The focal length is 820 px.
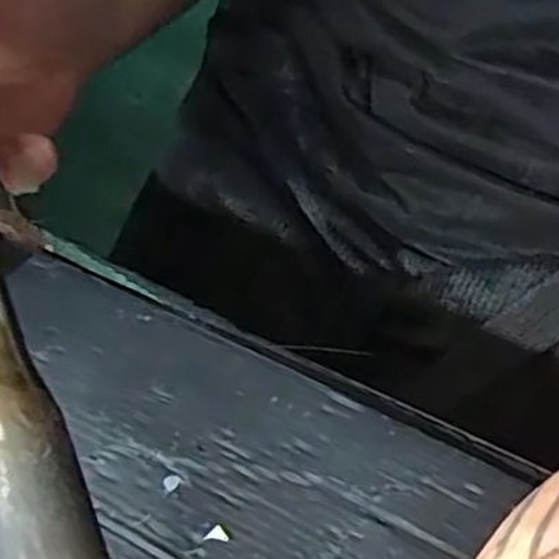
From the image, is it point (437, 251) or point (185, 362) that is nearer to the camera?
point (185, 362)

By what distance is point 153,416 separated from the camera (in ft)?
0.798

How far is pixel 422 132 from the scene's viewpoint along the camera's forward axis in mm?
375

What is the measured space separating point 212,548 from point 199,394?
0.160ft

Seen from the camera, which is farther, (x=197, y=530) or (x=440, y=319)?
(x=440, y=319)

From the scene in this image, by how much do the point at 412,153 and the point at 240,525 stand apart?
213 mm

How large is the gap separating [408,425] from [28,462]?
4.45 inches

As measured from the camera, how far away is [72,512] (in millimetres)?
154

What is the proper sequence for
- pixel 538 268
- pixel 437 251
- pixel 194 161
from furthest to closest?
pixel 194 161 → pixel 437 251 → pixel 538 268

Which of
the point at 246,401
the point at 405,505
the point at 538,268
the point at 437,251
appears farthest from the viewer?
the point at 437,251

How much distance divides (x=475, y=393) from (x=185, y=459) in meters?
0.154

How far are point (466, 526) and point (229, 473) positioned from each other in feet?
0.221

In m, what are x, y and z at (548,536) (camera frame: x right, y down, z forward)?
(0.043, 0.041, 0.124)

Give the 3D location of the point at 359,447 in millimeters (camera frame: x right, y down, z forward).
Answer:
(23, 47, 227)

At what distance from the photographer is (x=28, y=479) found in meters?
0.154

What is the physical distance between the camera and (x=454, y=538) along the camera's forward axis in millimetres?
208

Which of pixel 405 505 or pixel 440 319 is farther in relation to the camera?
pixel 440 319

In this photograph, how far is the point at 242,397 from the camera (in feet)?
0.796

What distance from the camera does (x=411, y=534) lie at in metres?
0.210

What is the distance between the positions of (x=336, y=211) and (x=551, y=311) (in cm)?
10.9

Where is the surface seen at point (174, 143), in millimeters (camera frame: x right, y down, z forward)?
(-54, -69, 443)

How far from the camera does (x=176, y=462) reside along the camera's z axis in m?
0.232

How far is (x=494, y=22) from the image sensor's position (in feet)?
1.077
